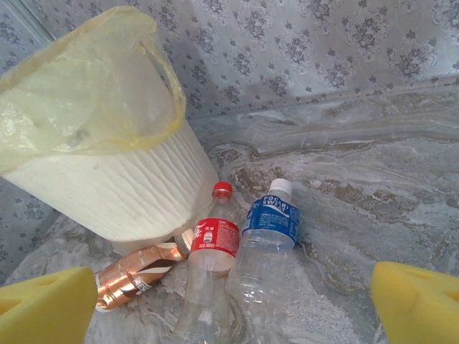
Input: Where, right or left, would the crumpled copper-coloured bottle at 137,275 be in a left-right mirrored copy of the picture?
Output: right
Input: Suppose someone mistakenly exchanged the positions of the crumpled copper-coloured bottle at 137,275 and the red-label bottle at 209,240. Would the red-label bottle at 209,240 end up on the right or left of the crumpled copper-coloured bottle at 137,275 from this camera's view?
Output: left
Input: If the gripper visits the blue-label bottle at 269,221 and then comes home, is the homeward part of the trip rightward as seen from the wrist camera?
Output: no
